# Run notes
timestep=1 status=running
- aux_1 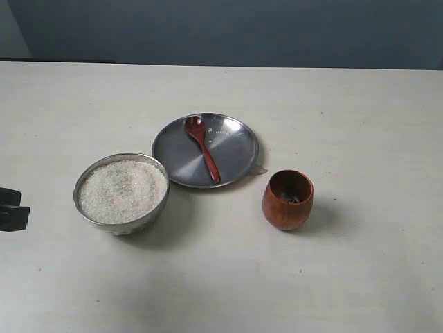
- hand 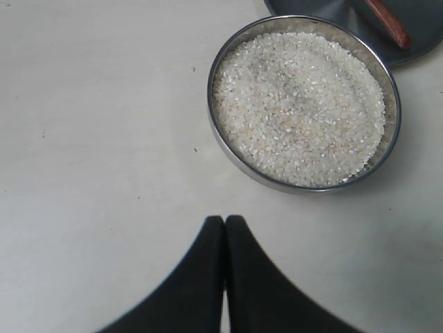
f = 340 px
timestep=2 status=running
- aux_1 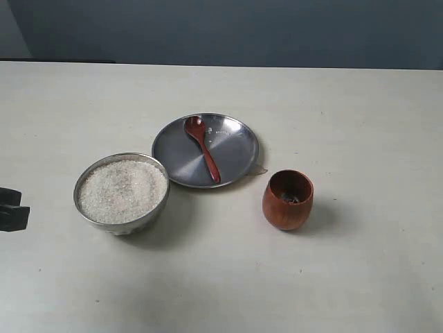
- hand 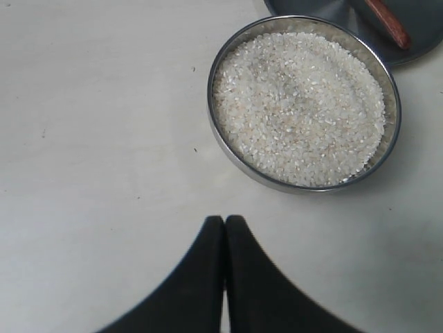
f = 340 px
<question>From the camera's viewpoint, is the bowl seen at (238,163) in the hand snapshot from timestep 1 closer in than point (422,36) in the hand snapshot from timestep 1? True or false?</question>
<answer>True</answer>
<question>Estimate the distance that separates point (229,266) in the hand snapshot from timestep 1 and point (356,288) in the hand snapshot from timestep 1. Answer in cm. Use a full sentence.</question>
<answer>The segment joining point (229,266) in the hand snapshot from timestep 1 and point (356,288) in the hand snapshot from timestep 1 has a length of 21.3 centimeters.</answer>
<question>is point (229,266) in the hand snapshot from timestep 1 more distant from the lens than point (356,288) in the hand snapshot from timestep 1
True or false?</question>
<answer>False</answer>
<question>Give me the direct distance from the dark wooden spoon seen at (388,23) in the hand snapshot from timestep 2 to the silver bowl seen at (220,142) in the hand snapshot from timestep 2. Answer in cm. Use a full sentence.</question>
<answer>The actual distance between the dark wooden spoon seen at (388,23) in the hand snapshot from timestep 2 and the silver bowl seen at (220,142) in the hand snapshot from timestep 2 is close to 22.6 centimeters.</answer>
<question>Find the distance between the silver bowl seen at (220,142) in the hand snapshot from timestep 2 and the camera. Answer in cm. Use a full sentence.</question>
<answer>Measured from the camera, the silver bowl seen at (220,142) in the hand snapshot from timestep 2 is 23.0 centimeters away.</answer>
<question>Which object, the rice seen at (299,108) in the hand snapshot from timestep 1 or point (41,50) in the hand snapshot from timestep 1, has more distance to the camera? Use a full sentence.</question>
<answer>Out of the rice seen at (299,108) in the hand snapshot from timestep 1 and point (41,50) in the hand snapshot from timestep 1, the one further from the camera is point (41,50) in the hand snapshot from timestep 1.</answer>
